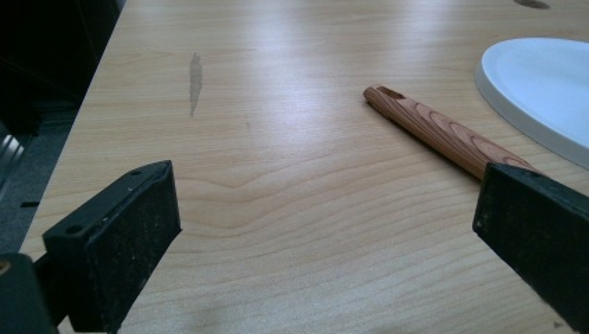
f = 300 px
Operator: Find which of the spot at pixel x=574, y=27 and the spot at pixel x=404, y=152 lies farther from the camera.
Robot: spot at pixel x=574, y=27
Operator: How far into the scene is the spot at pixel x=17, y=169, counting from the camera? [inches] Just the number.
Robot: 39.2
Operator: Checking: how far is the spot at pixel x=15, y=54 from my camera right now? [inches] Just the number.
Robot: 37.7
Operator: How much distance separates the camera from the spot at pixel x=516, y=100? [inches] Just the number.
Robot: 8.4
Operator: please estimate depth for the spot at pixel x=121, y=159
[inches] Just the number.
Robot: 6.6
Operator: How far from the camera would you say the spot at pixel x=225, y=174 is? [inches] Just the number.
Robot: 6.4
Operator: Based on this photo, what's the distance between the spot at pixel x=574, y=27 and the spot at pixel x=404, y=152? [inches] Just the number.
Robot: 14.5
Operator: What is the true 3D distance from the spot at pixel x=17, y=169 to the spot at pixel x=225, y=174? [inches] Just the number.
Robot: 47.9
